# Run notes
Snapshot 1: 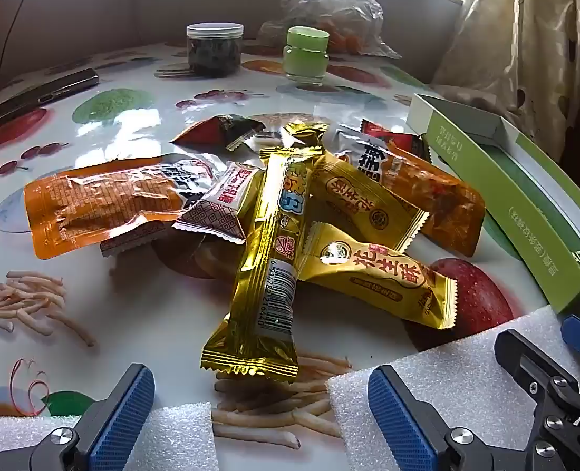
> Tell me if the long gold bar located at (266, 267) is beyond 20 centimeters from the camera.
No.
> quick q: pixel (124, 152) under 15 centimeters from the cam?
No.
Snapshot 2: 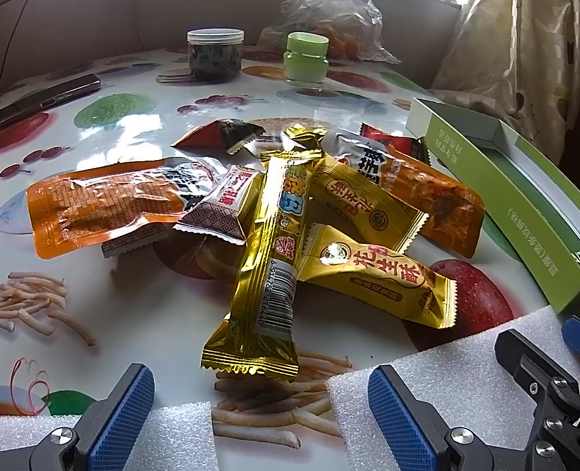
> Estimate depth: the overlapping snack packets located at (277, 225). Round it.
Roughly 14 centimeters.
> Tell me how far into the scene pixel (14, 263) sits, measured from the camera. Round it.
Roughly 13 centimeters.
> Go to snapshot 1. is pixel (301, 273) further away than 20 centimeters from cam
No.
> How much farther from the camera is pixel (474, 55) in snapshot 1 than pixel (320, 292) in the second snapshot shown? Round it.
47 centimeters.
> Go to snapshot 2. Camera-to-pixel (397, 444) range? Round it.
Roughly 8 centimeters.
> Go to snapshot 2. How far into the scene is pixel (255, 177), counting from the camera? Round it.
Roughly 17 centimeters.
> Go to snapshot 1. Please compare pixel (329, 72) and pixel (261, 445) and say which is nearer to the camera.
Pixel (261, 445).
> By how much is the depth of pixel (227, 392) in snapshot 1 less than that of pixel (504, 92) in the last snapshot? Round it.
49 centimeters.
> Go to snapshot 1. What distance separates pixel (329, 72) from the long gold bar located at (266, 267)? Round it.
Roughly 38 centimeters.
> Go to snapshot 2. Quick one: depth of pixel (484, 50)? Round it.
Roughly 61 centimeters.
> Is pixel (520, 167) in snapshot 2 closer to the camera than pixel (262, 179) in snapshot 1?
No.
